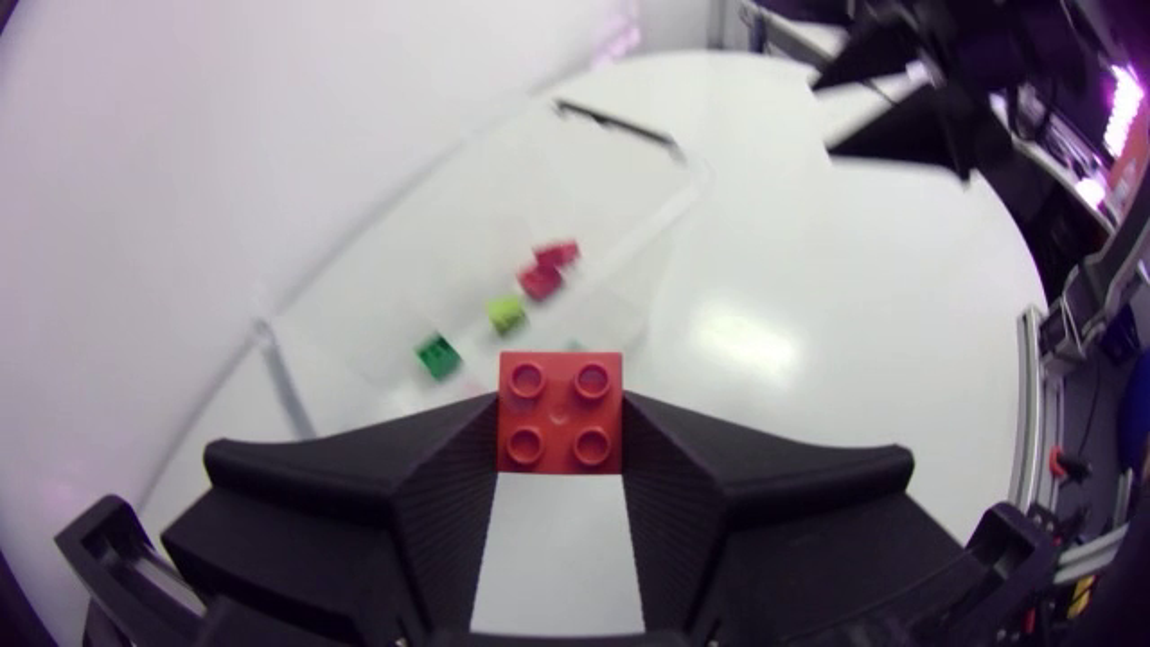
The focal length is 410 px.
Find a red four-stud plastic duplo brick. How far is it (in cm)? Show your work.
Pixel: (561, 412)
Endpoints: (558, 353), (558, 473)
Apparent size = 473 - 353 = 120 px
Physical size ≈ 3.1 cm
Distance = focal length × physical size / apparent size = 410 × 3.1 / 120 = 10.6 cm
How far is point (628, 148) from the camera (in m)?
0.273
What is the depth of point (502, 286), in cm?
40.1
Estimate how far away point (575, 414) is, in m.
0.099
